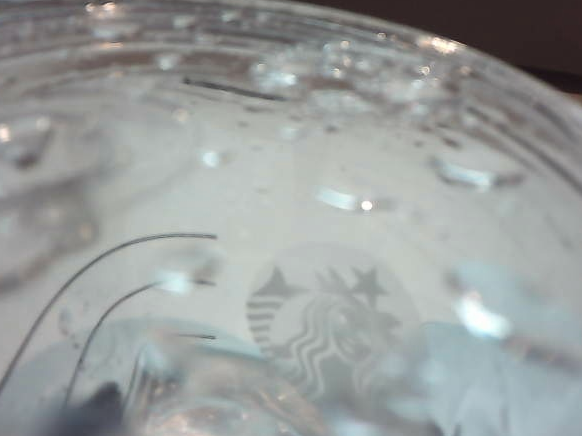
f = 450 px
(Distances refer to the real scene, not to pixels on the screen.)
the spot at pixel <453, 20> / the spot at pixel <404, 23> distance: 4.6 cm
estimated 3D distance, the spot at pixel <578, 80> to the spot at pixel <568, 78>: 1.1 cm
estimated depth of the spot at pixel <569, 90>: 47.6 cm
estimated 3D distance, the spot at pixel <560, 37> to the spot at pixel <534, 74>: 4.0 cm
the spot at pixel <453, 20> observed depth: 43.9 cm
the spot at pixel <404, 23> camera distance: 44.6 cm
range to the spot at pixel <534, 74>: 46.6 cm
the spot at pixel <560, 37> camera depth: 43.9 cm
